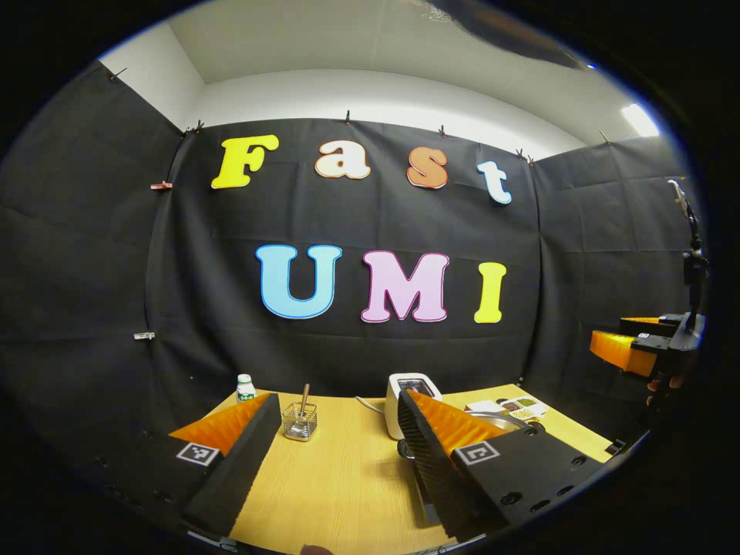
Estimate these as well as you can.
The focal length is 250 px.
- camera to the small white bottle at (244, 387) distance pls
- Approx. 53.8 centimetres
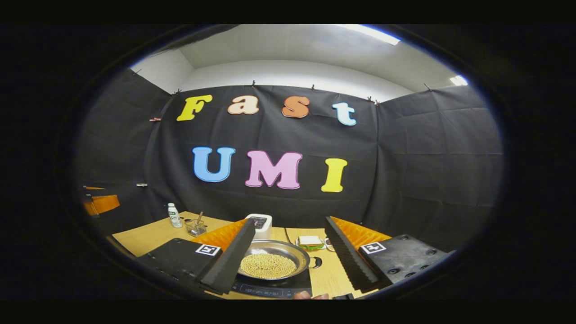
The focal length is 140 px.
- camera to the sandwich at (310, 243) distance pls
- Approx. 56.1 centimetres
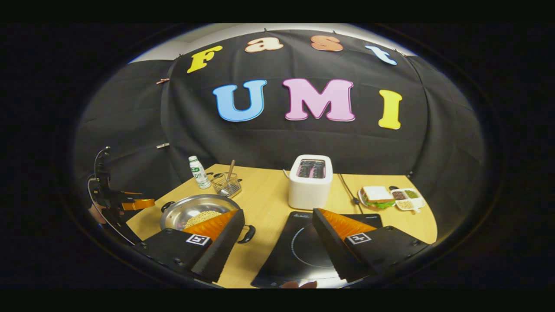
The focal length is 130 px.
- camera to the sandwich at (376, 196) distance pls
- Approx. 34.2 centimetres
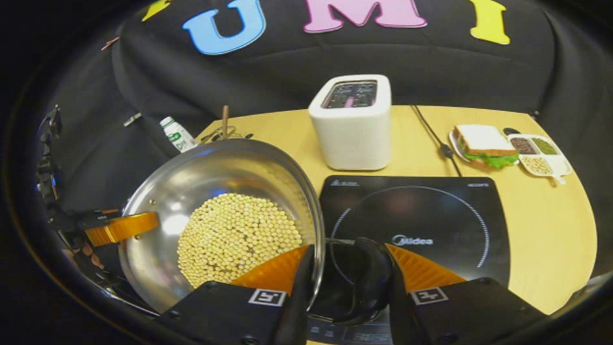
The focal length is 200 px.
- camera to the white toaster at (352, 122) distance pls
- Approx. 26.1 centimetres
